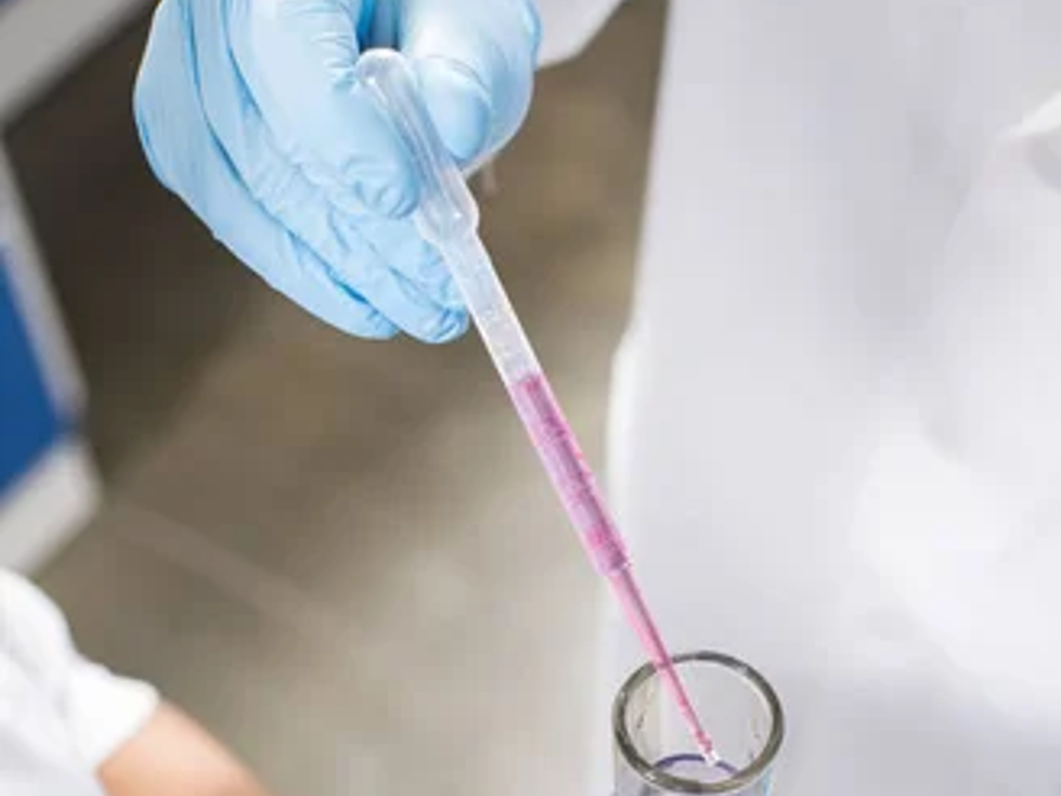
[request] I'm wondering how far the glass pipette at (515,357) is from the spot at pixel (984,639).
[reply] ~22.6 centimetres
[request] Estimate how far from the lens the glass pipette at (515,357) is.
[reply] ~52.4 centimetres
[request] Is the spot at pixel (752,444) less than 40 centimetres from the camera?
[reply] No
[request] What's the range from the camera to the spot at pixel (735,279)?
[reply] ~74.5 centimetres
